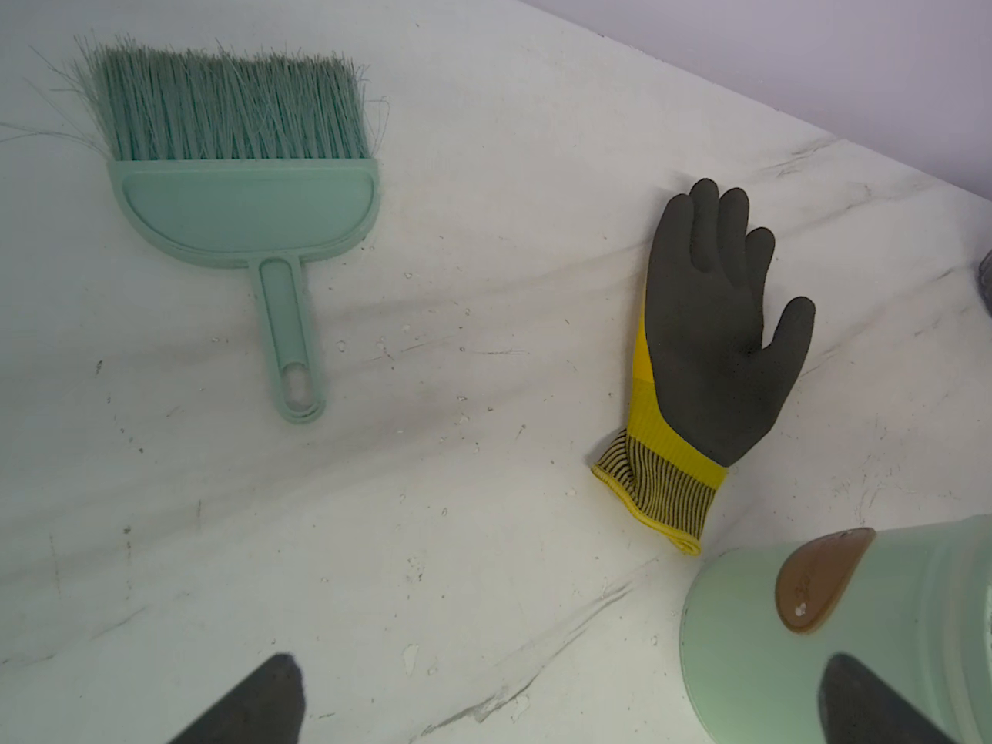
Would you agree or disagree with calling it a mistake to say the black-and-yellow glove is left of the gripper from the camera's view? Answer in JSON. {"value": "agree"}
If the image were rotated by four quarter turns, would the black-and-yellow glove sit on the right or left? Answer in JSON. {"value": "right"}
